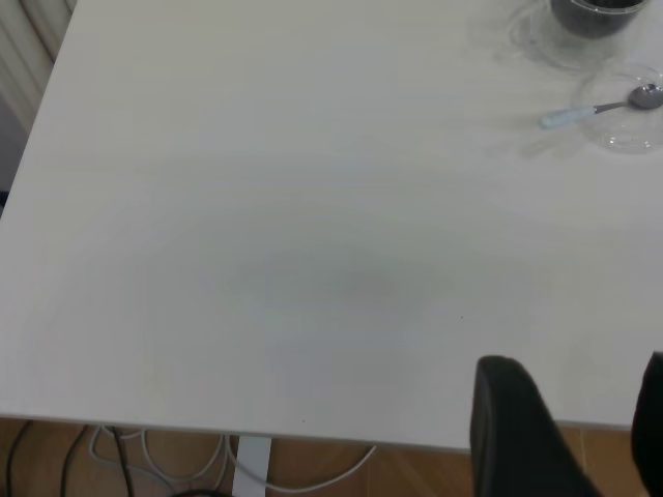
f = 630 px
**distance the spoon at (580, 112) and the surface at (375, 53)
[millimetres] No need to be exact.**
190

**The spoon at (580, 112) or the surface at (17, 451), which one's closer?**
spoon at (580, 112)

**So how far is the surface at (407, 331) from the surface at (537, 22), in millimetres? No need to be exact.**
331

**What depth would a depth sensor at the camera report for the surface at (375, 53), in millimetres? No need to be exact.**
590

